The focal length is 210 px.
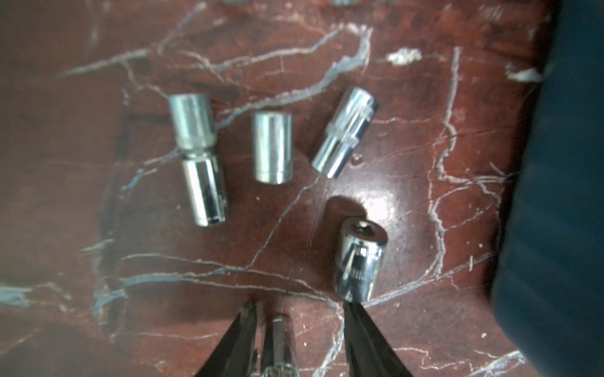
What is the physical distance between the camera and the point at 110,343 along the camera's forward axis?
92 millimetres

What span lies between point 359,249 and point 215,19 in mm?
79

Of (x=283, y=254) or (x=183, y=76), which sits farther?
(x=283, y=254)

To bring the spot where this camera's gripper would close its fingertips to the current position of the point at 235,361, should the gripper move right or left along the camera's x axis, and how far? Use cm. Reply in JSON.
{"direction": "left", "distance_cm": 2.0}

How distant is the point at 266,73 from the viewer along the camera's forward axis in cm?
6.5

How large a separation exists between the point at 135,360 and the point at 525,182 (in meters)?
0.181

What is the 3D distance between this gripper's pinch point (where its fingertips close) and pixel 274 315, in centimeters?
1.5

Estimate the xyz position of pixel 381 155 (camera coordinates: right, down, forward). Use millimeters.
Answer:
(30, -11, 79)

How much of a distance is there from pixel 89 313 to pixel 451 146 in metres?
0.157

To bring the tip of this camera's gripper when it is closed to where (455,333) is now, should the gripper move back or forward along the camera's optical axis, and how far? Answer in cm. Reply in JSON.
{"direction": "forward", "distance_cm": 2.9}

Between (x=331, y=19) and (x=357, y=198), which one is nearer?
(x=331, y=19)

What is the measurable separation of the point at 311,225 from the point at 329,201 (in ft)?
0.039

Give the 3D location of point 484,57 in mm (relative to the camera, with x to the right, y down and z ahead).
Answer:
(63, -42, 72)

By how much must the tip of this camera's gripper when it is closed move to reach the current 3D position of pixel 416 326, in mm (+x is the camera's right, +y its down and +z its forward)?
(64, 22, 22)

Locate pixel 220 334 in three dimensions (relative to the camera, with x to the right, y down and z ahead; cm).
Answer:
(-3.8, 6.4, 9.9)

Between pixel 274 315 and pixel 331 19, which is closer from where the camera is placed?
pixel 331 19

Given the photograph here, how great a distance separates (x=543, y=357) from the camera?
84 mm

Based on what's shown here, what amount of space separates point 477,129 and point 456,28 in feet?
0.114

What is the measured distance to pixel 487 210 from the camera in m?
0.096

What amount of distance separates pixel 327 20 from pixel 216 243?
0.080 metres

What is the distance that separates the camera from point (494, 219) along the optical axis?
98 mm

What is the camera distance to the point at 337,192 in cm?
8.2

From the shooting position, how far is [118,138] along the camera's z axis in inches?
2.56

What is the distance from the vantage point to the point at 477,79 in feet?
0.245

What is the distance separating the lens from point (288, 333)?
94 millimetres
